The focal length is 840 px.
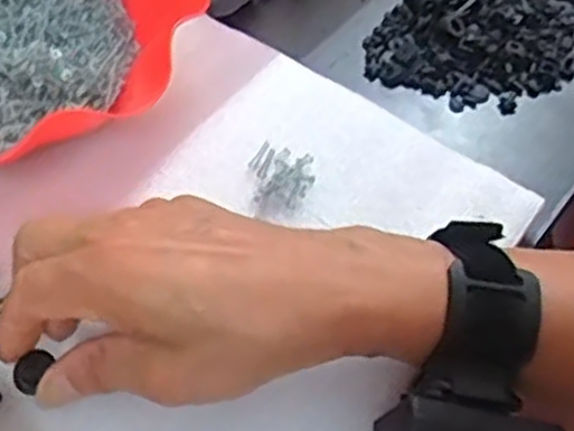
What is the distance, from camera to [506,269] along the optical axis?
0.330m

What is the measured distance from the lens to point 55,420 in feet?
1.149

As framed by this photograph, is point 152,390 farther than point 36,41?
No

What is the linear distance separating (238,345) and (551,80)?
0.285 meters

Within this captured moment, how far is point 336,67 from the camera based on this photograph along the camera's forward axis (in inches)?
19.78

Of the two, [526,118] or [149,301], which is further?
[526,118]

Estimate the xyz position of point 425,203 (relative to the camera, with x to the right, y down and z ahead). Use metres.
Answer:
(0.069, -0.007, 0.422)

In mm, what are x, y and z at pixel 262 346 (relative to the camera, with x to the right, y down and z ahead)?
(-9, 47, 312)

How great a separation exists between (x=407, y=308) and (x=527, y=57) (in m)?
0.242

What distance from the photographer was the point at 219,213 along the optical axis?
354 mm

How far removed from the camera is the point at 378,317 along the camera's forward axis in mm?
315

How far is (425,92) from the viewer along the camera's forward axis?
49.3 centimetres

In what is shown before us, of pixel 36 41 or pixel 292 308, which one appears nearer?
pixel 292 308

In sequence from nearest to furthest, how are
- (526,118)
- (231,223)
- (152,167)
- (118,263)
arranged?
(118,263) → (231,223) → (152,167) → (526,118)

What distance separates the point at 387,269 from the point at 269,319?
0.049m

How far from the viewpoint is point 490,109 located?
48.5 cm

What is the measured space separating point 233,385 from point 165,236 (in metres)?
0.061

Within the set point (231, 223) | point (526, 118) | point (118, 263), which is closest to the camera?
point (118, 263)

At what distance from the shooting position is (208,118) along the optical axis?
1.480 feet

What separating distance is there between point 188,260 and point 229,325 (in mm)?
28

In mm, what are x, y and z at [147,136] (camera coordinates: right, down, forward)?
(-74, -42, 441)

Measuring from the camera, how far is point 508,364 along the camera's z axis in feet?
1.088

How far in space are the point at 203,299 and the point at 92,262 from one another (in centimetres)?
4.2
